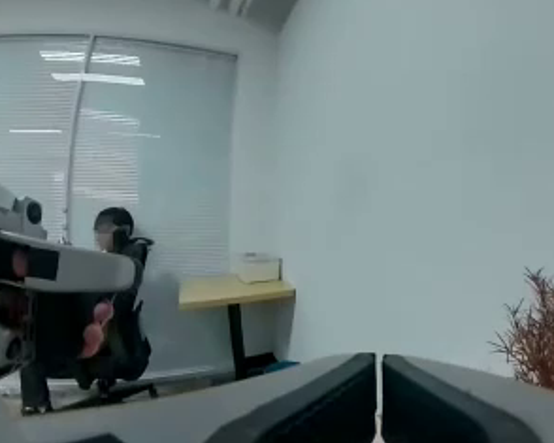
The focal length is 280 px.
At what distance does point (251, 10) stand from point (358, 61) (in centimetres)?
164.3

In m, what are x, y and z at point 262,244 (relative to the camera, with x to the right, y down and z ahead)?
(-0.102, 0.159, 2.077)

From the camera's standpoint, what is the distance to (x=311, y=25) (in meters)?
1.395

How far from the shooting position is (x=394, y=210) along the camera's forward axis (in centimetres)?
71.9

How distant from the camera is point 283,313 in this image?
1.770m

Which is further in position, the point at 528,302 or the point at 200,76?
the point at 200,76

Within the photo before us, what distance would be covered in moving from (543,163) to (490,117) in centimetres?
14.8

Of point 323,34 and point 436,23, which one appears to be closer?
point 436,23

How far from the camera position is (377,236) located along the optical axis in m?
0.796

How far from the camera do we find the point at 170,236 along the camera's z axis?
1.971 m

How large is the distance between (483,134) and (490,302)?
0.336m

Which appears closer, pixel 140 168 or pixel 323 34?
pixel 323 34

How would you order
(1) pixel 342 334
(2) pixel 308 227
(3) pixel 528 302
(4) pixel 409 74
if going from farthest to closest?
1. (2) pixel 308 227
2. (1) pixel 342 334
3. (4) pixel 409 74
4. (3) pixel 528 302

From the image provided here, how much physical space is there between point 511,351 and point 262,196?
185.4 centimetres

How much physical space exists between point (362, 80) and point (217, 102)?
4.536ft

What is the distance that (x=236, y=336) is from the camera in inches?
70.92

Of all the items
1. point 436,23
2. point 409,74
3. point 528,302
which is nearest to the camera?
point 528,302

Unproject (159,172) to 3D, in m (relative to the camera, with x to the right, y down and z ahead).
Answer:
(-0.788, -0.315, 1.946)

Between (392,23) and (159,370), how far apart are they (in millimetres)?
2313

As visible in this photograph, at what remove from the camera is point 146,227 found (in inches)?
76.00

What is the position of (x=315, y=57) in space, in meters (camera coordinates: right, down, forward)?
(0.150, -0.811, 1.306)

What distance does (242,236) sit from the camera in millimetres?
2053

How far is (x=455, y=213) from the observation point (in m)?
0.515
